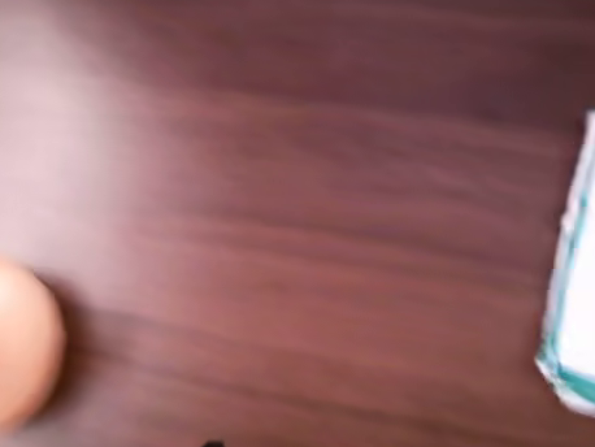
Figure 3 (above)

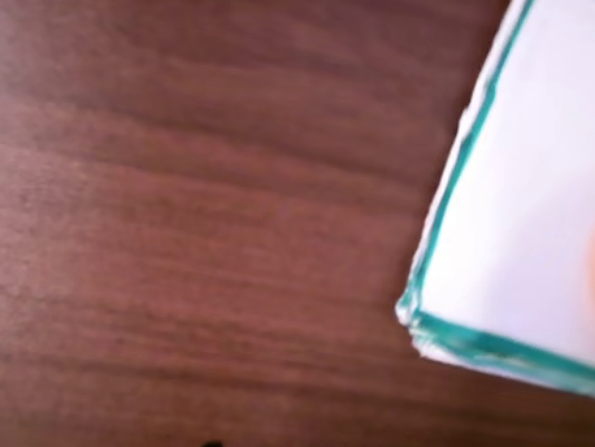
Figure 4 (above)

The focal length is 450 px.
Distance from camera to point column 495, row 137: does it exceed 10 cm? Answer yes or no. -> Yes
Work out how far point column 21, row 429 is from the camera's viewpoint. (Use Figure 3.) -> 20.3 cm or so.
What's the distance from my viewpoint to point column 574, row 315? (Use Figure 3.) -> Maybe 19.2 cm.
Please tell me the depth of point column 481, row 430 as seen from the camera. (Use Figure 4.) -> About 21.8 cm from the camera.
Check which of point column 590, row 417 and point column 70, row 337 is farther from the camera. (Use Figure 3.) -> Farther: point column 70, row 337
